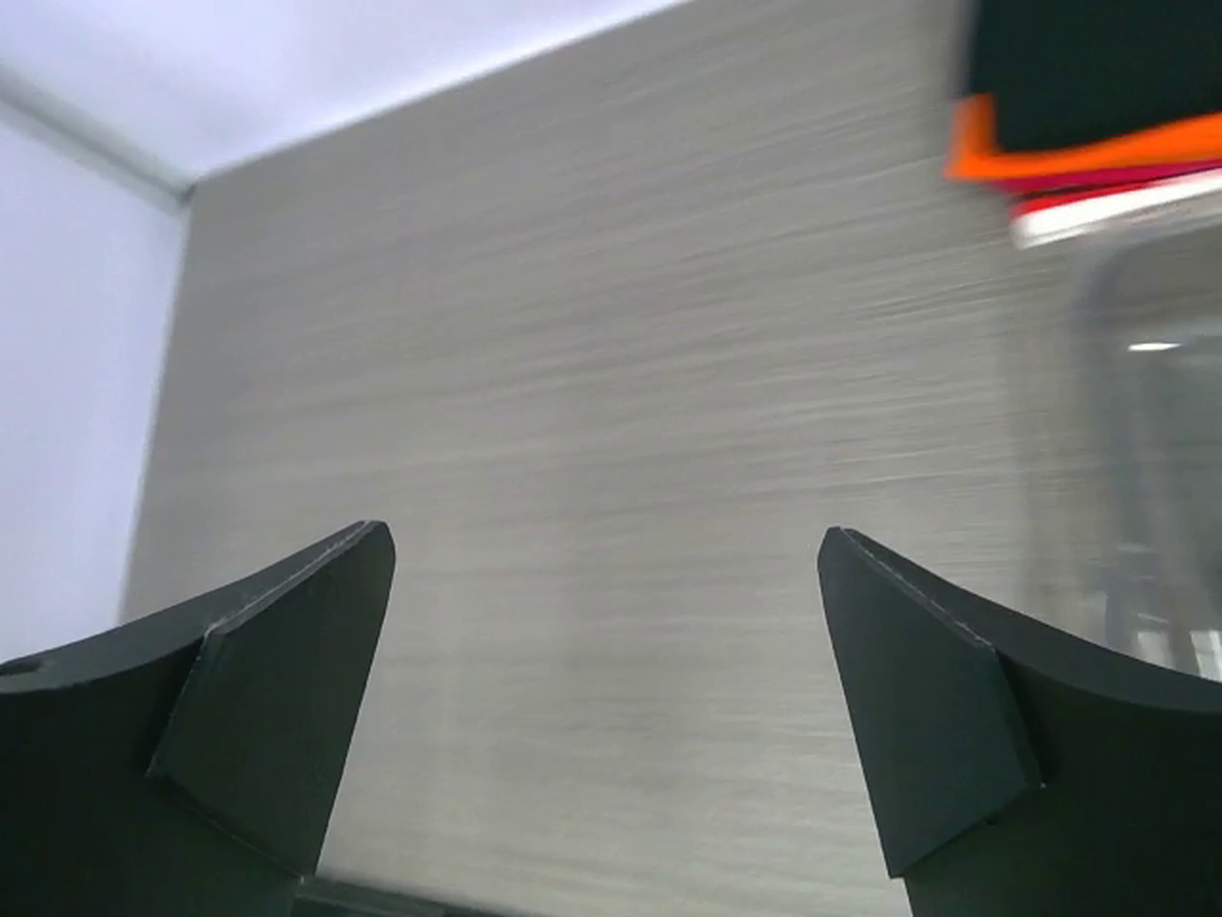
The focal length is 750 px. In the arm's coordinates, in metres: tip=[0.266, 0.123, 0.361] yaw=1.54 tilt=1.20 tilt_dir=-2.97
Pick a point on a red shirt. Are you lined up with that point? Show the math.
Red shirt: pixel (1146, 184)
Going straight down, the gripper lands at: (870, 634)
Offset right in the picture ≈ 0.175 m
Offset up in the picture ≈ 0.240 m
Picture right, in the arm's axes = (cos(yaw), sin(yaw)) = (cos(1.54), sin(1.54)) = (0.031, 1.000)
Picture up, in the arm's axes = (-sin(yaw), cos(yaw)) = (-1.000, 0.031)
Move = offset right × picture right + offset up × picture up = 0.175 × (0.031, 1.000) + 0.240 × (-1.000, 0.031) = (-0.235, 0.182) m
Goal = tip + move = (0.266, 0.123) + (-0.235, 0.182) = (0.031, 0.305) m
Distance to move = √((-0.235)² + 0.182²) = 0.297 m
Lined up (within 0.02 m)? 0.297 ≥ 0.02, so no
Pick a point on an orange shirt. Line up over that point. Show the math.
Orange shirt: pixel (982, 144)
Going straight down, the gripper lands at: (870, 634)
Offset right in the picture ≈ 0.096 m
Offset up in the picture ≈ 0.271 m
Picture right, in the arm's axes = (cos(yaw), sin(yaw)) = (cos(1.54), sin(1.54)) = (0.031, 1.000)
Picture up, in the arm's axes = (-sin(yaw), cos(yaw)) = (-1.000, 0.031)
Move = offset right × picture right + offset up × picture up = 0.096 × (0.031, 1.000) + 0.271 × (-1.000, 0.031) = (-0.268, 0.104) m
Goal = tip + move = (0.266, 0.123) + (-0.268, 0.104) = (-0.002, 0.227) m
Distance to move = √((-0.268)² + 0.104²) = 0.287 m
Lined up to begin with (within 0.02 m)? 0.287 ≥ 0.02, so no
